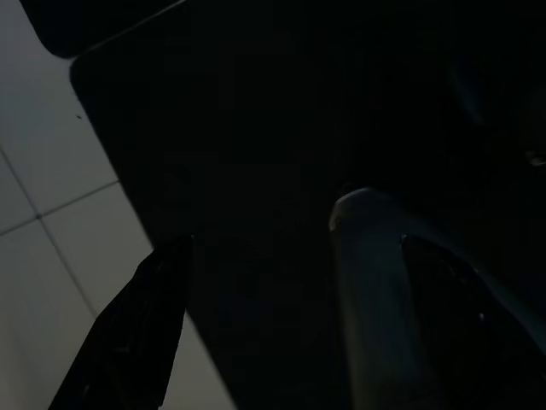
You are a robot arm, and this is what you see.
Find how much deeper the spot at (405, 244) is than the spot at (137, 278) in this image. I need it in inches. 1.0 inches.
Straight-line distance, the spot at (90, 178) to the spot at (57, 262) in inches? 7.9 inches.
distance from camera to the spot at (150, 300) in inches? 3.0 inches.
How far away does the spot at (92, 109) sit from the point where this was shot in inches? 22.9 inches.
